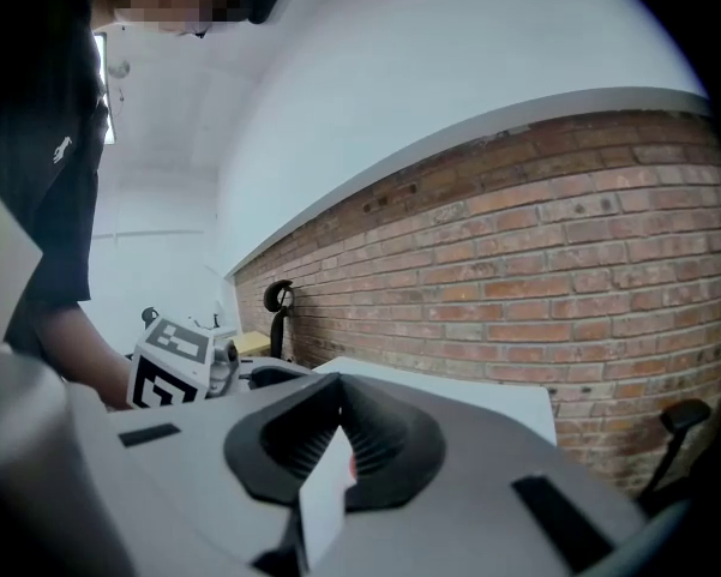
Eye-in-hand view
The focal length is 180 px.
Operator: Report the depth value at the point at (311, 214). (in centimetres) Number only.
Robot: 76.2
Operator: Give me the range from the camera to the point at (320, 323). (in centimetres) Number only.
Robot: 91.6
Operator: What's the length of the vector from the point at (276, 277) to the point at (265, 228)? (in centimetres) Number only.
Robot: 38.0
Operator: In terms of distance from the camera, does the point at (276, 277) exceed the point at (217, 251)?
Robot: No.
Operator: Estimate the distance from the camera to the point at (480, 384). (in centimetres) Number only.
Robot: 43.6
Operator: Say which is nearer to the lens: the point at (265, 228) or the point at (250, 366).
Robot: point at (250, 366)
Operator: Length of the straight line joining the point at (217, 251) and the point at (320, 323)? (in centimetres) Number only.
Robot: 215.8
